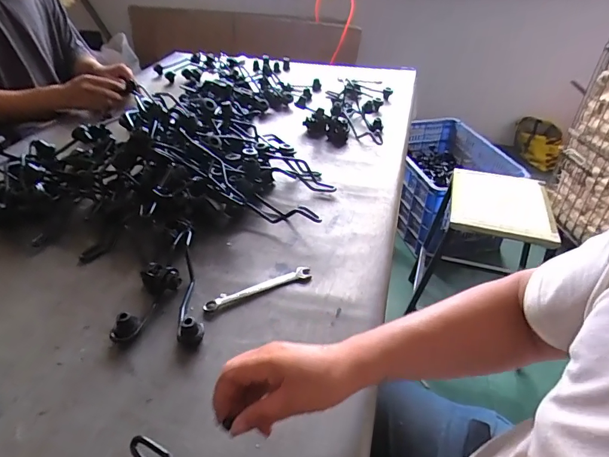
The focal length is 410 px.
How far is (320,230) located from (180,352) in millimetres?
317

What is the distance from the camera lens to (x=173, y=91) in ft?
4.05

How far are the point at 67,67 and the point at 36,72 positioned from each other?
99 mm

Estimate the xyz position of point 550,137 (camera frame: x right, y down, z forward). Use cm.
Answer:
(138.4, -51.3, 227.8)

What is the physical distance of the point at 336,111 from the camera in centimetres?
106.0

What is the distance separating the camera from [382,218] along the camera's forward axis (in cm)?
73.1

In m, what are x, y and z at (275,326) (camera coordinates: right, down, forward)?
(-0.039, 0.133, 0.550)

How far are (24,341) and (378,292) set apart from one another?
0.48m

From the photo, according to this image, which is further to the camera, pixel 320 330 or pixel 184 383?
pixel 320 330

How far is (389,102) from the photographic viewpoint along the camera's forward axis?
3.846 feet

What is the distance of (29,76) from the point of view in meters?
1.12

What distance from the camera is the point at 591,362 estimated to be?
27.3cm

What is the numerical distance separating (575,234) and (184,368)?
164.7cm

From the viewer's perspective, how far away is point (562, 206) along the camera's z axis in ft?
5.56

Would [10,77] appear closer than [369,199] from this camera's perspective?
No

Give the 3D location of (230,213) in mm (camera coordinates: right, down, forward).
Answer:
(-136, -28, 740)

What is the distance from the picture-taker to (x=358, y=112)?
1084 mm

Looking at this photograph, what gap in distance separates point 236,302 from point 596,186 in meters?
1.53

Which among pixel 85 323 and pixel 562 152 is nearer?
pixel 85 323

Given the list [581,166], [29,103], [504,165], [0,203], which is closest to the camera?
[0,203]

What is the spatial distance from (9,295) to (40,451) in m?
0.26

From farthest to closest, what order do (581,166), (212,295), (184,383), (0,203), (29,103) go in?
(581,166) → (29,103) → (0,203) → (212,295) → (184,383)

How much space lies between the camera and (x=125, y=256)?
2.135 feet
